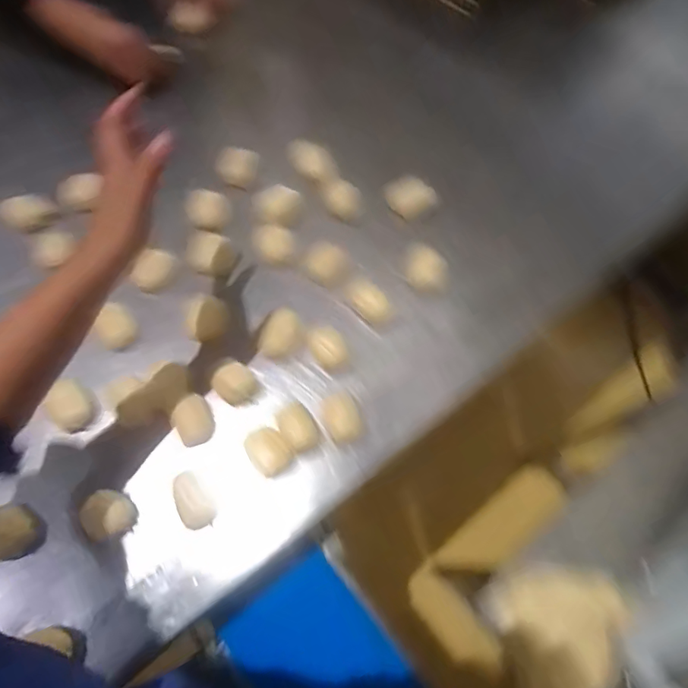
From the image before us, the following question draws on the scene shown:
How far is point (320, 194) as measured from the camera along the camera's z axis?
0.70 m

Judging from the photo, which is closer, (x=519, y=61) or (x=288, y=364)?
(x=288, y=364)

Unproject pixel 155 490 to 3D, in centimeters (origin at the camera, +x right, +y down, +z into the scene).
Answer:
(-21.8, 17.0, 56.4)

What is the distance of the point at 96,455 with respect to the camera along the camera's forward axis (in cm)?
56.8

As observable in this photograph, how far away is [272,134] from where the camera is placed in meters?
0.98

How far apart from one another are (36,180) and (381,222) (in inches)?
23.16

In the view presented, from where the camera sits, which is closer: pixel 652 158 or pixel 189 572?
pixel 189 572

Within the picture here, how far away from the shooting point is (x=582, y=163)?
1415 millimetres

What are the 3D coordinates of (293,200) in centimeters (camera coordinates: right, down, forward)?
(-7.2, -20.5, 69.5)

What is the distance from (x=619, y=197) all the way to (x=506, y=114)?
51.8cm

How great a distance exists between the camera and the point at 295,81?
3.059ft

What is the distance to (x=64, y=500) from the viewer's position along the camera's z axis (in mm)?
547

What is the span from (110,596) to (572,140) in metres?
1.52

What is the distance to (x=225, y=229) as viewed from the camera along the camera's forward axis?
2.234ft

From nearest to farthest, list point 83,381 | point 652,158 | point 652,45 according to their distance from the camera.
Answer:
point 83,381, point 652,45, point 652,158

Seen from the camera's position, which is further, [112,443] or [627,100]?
[627,100]

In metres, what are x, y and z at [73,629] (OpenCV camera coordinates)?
(-0.271, 0.286, 0.489)

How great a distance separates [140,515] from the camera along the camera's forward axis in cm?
55.1

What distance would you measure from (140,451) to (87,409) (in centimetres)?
8.4

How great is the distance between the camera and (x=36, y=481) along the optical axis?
0.55 metres

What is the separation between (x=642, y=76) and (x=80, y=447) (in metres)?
1.51

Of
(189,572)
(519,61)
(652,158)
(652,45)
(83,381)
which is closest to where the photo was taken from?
(189,572)

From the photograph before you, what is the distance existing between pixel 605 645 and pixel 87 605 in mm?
493
